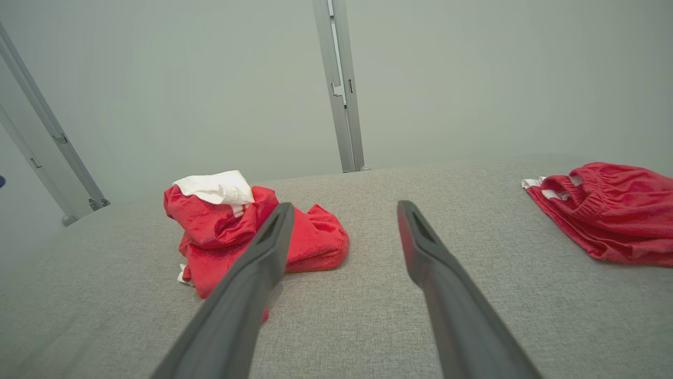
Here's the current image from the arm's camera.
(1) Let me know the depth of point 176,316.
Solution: About 25 centimetres from the camera.
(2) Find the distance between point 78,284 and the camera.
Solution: 32 centimetres from the camera.
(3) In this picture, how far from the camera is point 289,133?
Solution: I'd estimate 67 centimetres.
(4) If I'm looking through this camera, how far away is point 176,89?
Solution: Point 176,89 sits about 66 centimetres away.
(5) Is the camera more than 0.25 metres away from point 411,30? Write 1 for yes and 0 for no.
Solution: 1
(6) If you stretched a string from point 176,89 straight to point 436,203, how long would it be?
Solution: Around 69 centimetres.
